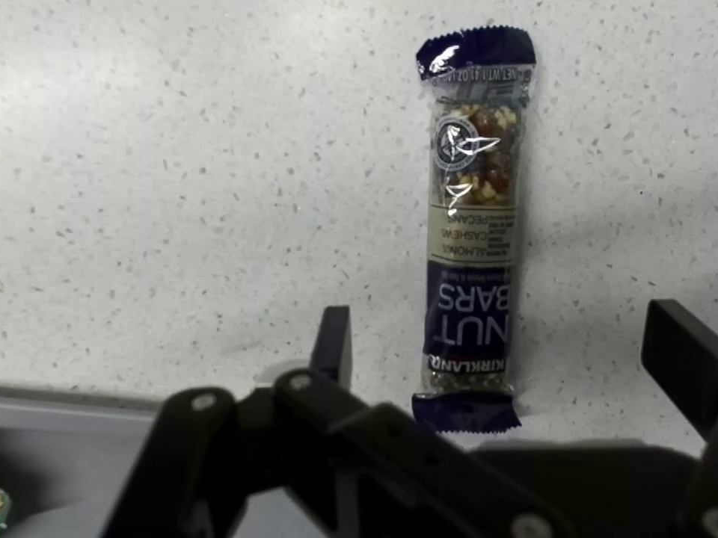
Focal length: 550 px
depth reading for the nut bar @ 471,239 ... 0.207 m
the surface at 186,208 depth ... 0.226 m
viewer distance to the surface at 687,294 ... 0.229 m
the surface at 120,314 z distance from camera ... 0.235 m
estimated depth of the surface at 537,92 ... 0.213 m
